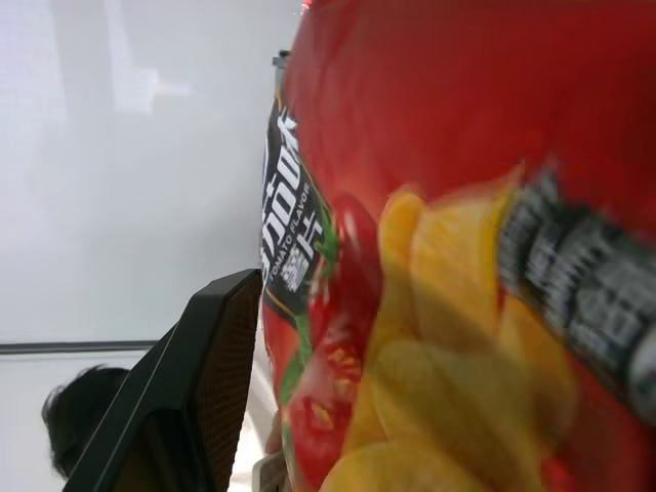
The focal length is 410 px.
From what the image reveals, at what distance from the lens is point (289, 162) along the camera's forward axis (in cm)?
12.5

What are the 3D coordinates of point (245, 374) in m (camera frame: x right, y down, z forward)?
(-0.019, 0.030, 0.095)

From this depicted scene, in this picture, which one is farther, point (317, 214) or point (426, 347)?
point (317, 214)

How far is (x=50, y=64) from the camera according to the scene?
75.3 cm

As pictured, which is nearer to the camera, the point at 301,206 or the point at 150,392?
the point at 150,392

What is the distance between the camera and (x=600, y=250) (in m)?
0.064

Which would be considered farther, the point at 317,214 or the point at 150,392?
the point at 317,214

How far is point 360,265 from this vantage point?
0.309ft

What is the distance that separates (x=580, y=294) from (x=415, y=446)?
1.55 inches

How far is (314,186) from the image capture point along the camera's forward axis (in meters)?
0.112

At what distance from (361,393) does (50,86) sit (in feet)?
3.073

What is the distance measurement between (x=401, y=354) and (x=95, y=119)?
3.004 feet

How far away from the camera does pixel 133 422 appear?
0.059 meters

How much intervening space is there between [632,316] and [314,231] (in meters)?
0.073

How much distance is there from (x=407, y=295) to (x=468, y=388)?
2.1cm

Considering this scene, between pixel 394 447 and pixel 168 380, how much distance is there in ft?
0.142

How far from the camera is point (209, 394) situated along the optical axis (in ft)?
0.224

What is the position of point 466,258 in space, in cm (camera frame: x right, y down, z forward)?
(2.7, 0.2, 7.7)

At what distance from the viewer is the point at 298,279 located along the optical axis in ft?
0.382

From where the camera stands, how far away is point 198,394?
0.210 feet

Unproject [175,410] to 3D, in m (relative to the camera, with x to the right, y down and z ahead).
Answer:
(-0.023, 0.025, 0.060)
